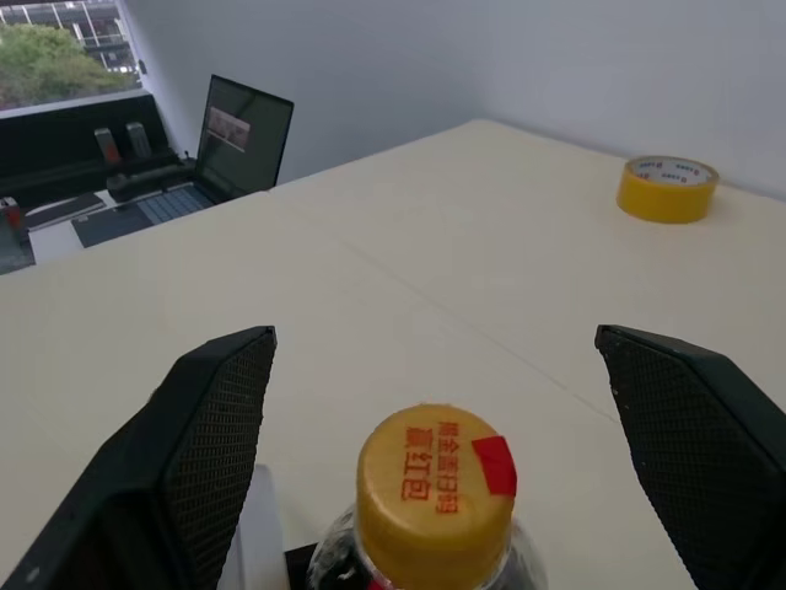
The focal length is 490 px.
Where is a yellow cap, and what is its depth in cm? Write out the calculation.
Pixel: (437, 476)
Opposite edges: (356, 496), (513, 496)
Apparent size = 513 - 356 = 157 px
Actual size ≈ 2.9 cm
Depth = focal length · actual size / apparent size = 490 · 2.9 / 157 = 9.1 cm
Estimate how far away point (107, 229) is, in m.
0.855
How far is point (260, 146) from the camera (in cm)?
87.9
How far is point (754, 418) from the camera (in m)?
0.064
